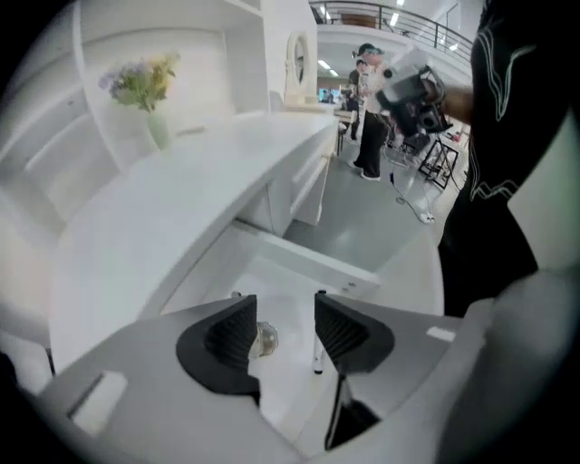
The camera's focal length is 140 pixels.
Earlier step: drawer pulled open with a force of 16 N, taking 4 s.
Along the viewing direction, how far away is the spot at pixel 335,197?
139.1 centimetres

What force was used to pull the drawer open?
16 N

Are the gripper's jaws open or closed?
The gripper is open, with a gap between its fingertips.

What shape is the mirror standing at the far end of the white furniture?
Oval, or arched at the top

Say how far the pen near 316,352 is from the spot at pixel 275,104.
146.1 centimetres

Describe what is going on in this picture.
A gripper with black fingertips is held over an open white drawer that has a few small items in it. Above the drawer is a white desk with a vase of flowers on it. People and equipment can be seen in the room behind.

